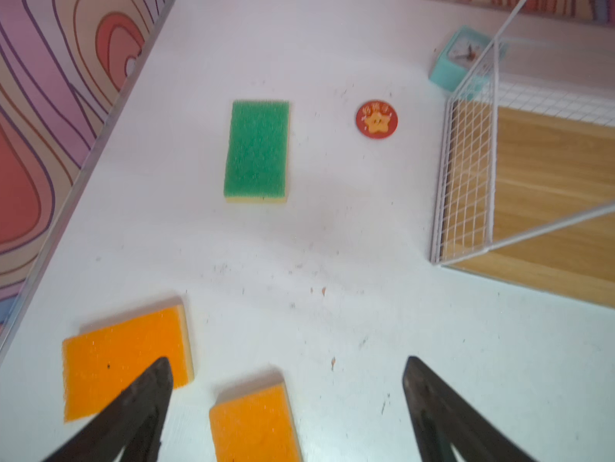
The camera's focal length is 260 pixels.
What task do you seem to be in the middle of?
I may be about to pick up the sponges and perhaps put them in the wire basket, but nothing is in my grip yet.
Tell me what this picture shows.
It shows a view from above of a white tabletop with a few green and orange sponge-like blocks, a small round disc, a teal clock and a wire basket with a wooden base.
Could you tell me how far apart the spot at (437,136) and the small round orange disc @ (376,118) really are (inches)? Round it.
3 inches
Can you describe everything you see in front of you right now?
I see a white surface with a green-topped sponge, two orange sponge-like blocks and a small round red disc with an orange paw-like design. At the upper right there is a white wire basket with a wooden base, next to a small teal clock. Colorful patterned material borders the surface, and two dark gripper fingers show at the bottom.
